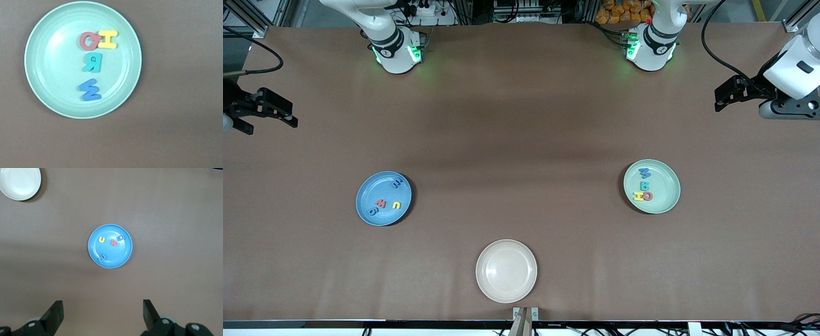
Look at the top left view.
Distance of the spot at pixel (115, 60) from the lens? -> ~23.5 in
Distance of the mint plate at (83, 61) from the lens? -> ~23.3 in
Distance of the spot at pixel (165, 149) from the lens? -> ~25.0 in
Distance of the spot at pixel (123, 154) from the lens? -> ~24.8 in
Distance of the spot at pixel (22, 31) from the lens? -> ~22.9 in
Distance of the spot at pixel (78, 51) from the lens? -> ~23.2 in
